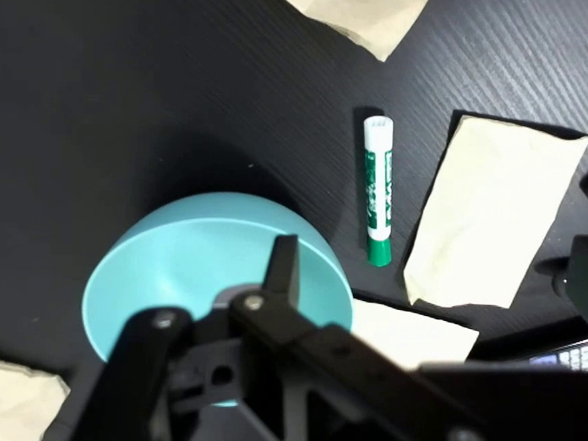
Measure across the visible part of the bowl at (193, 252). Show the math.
True span ≈ 14.7 cm
Edge pixels: (86, 286), (334, 254)
Span in the image = √((334 − 86)² + (286 − 254)²) = 250 px
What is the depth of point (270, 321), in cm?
10.8
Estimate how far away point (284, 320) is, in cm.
10.8
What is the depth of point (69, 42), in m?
0.282
